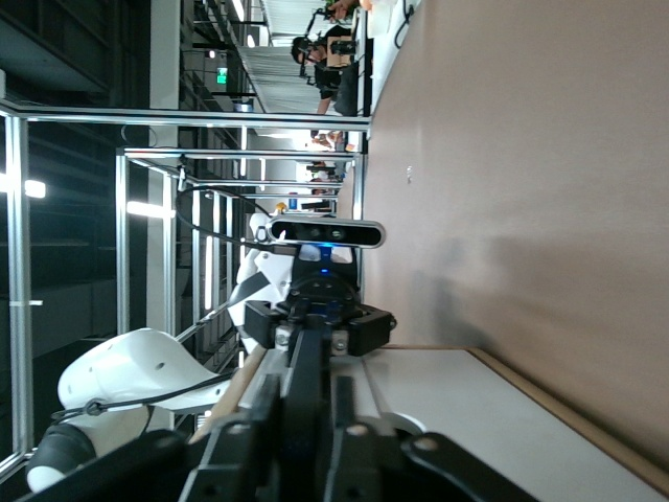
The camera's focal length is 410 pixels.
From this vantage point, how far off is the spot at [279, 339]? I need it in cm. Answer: 28.0
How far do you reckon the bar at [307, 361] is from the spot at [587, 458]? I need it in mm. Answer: 134
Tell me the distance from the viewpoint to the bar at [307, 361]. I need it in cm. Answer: 17.4
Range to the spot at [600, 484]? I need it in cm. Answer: 16.2
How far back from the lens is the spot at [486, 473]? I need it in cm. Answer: 9.9
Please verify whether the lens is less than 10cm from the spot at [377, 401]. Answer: no
